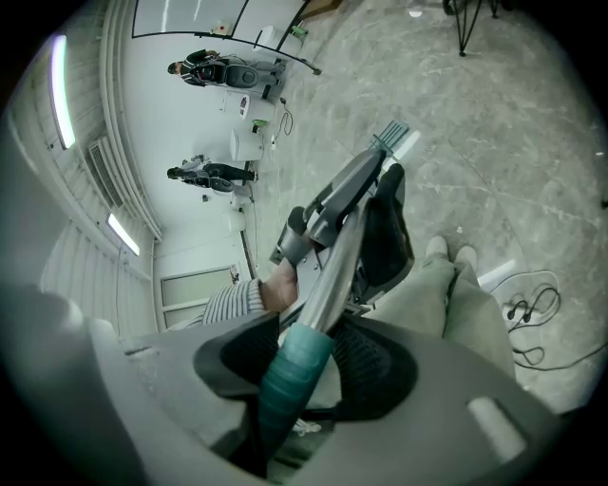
farther of the point at x=204, y=233 and the point at x=306, y=184 = the point at x=204, y=233
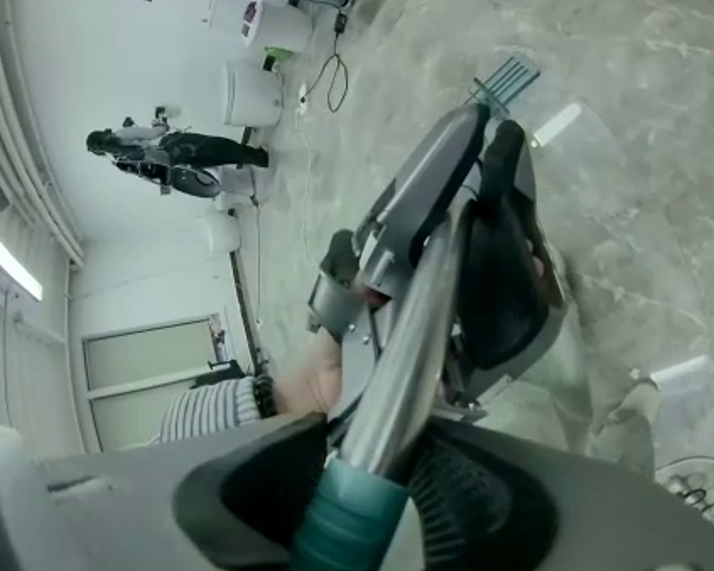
farther of the point at x=237, y=250 and the point at x=284, y=274 = the point at x=237, y=250
